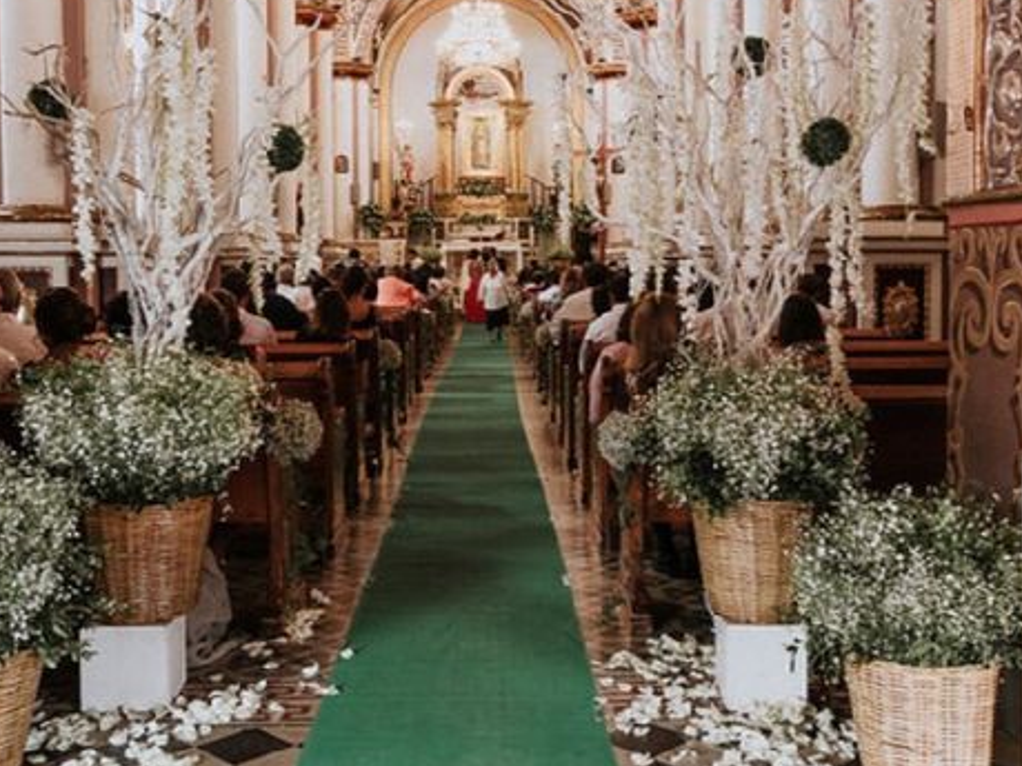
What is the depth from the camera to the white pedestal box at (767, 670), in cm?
398.8
